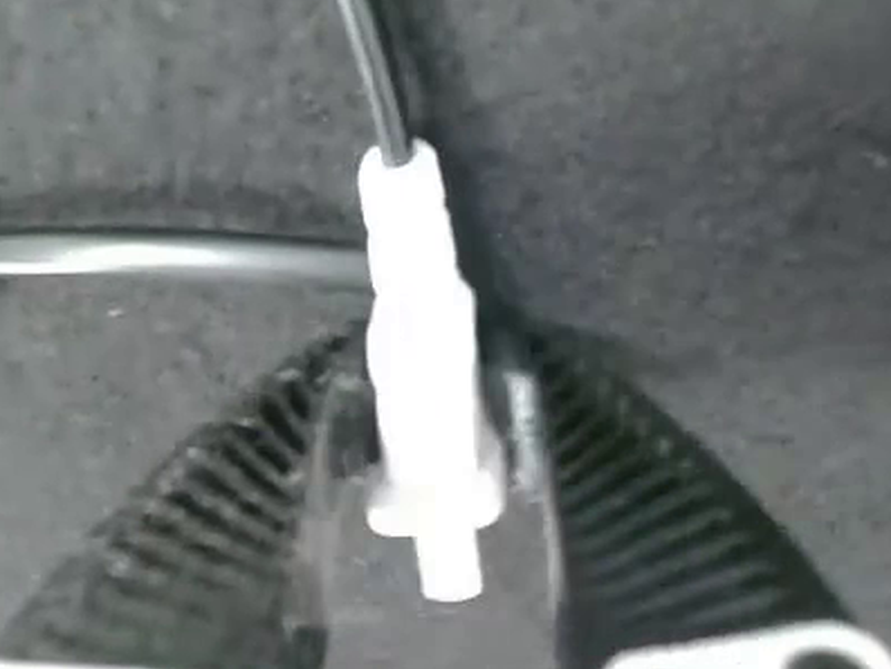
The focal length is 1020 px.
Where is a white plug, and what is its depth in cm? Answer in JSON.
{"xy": [441, 486], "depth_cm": 11.9}
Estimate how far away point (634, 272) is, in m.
0.112
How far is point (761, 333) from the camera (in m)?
0.116
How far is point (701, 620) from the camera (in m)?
0.085
